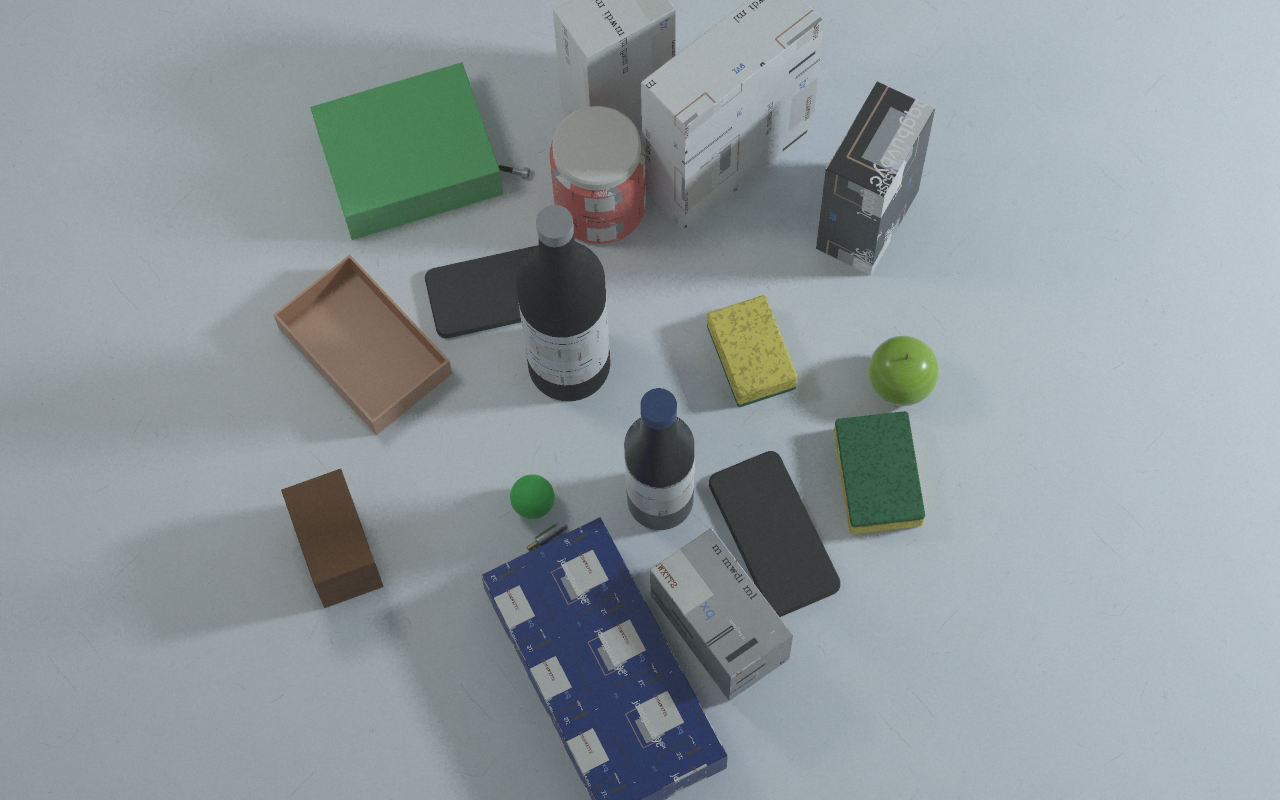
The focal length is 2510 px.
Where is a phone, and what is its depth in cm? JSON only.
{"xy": [774, 533], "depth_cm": 223.9}
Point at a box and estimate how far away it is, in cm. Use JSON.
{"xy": [720, 614], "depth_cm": 214.0}
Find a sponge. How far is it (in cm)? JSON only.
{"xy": [879, 472], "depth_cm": 224.0}
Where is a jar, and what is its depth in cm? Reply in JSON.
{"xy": [599, 173], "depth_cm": 224.2}
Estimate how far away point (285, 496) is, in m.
2.191
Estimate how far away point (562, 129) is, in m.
2.259
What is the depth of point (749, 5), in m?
2.204
